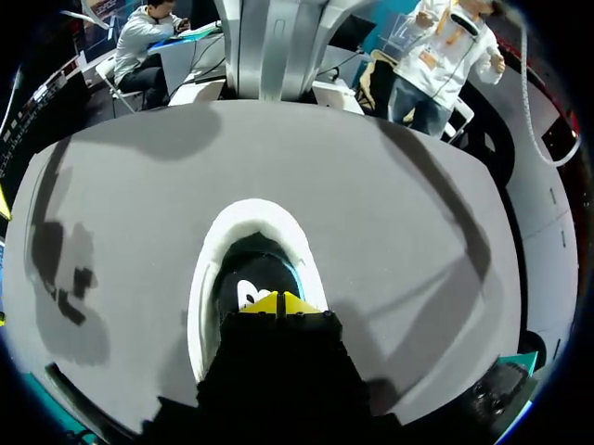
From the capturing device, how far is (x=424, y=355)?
0.170 meters

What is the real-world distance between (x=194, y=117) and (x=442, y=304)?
0.484m

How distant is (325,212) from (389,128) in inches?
10.69

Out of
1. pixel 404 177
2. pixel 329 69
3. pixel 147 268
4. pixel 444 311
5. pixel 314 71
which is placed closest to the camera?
pixel 147 268

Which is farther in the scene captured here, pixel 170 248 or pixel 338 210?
pixel 338 210

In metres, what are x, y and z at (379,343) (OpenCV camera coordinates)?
(0.100, 0.137, 0.174)

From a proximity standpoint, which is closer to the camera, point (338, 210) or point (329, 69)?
point (338, 210)

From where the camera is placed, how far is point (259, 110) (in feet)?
0.948

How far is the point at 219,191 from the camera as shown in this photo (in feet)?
0.712

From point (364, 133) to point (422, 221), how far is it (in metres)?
0.184

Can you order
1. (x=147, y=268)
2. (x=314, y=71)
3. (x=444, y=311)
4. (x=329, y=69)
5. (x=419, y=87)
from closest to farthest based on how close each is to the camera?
(x=147, y=268) → (x=444, y=311) → (x=314, y=71) → (x=419, y=87) → (x=329, y=69)

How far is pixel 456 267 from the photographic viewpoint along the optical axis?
0.234m

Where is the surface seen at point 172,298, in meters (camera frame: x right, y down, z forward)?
(-0.118, 0.076, 0.160)

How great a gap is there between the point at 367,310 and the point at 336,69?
1100mm

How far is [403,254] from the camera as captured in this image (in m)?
0.225

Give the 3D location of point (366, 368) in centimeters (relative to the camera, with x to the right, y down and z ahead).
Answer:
(8.3, 16.2, 16.0)

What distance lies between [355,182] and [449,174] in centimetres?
28.7

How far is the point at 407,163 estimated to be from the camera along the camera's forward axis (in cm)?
30.3

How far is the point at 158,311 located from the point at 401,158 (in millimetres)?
425

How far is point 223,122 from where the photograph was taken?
0.870ft

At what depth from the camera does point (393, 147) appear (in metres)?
0.312

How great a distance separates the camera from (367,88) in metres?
1.160

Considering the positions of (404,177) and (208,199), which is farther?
(404,177)
